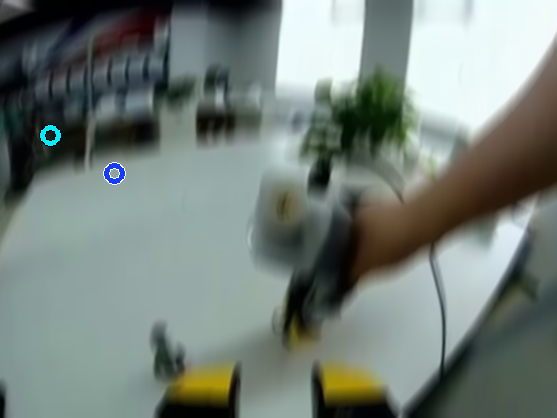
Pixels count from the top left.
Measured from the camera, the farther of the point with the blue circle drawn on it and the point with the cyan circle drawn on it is the point with the cyan circle drawn on it.
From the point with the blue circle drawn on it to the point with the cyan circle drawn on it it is 4.6 metres.
